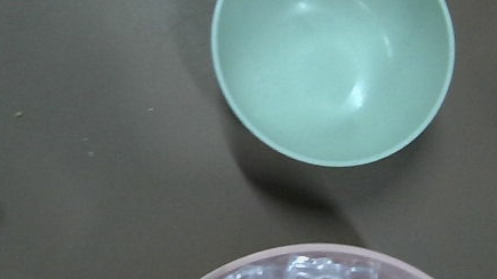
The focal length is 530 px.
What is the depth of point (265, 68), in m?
0.331
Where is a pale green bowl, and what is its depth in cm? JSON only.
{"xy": [334, 36], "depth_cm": 34.2}
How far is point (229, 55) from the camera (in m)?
0.297
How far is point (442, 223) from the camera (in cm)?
34.9
